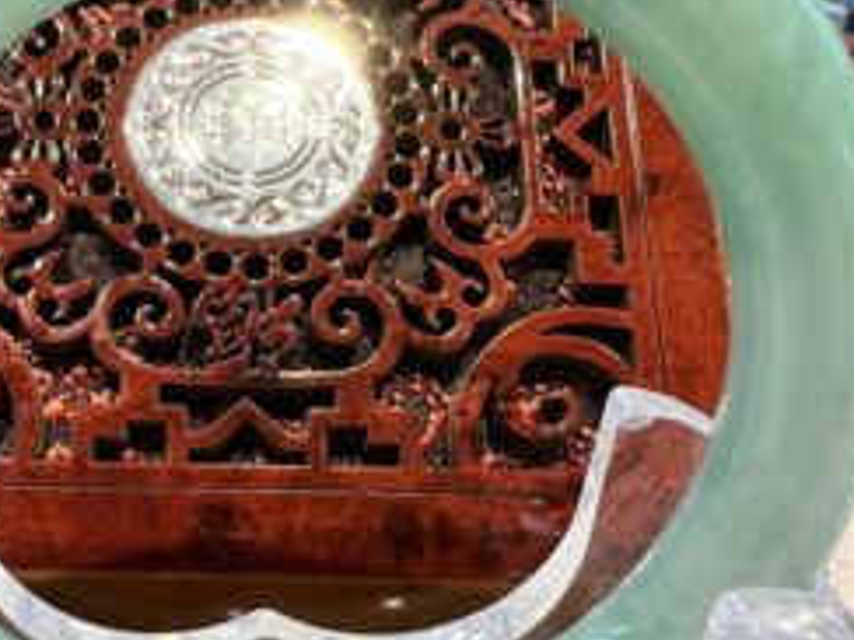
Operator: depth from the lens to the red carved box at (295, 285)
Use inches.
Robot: 8.8
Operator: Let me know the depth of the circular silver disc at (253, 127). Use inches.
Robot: 8.8
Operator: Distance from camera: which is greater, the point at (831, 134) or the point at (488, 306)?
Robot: point at (488, 306)
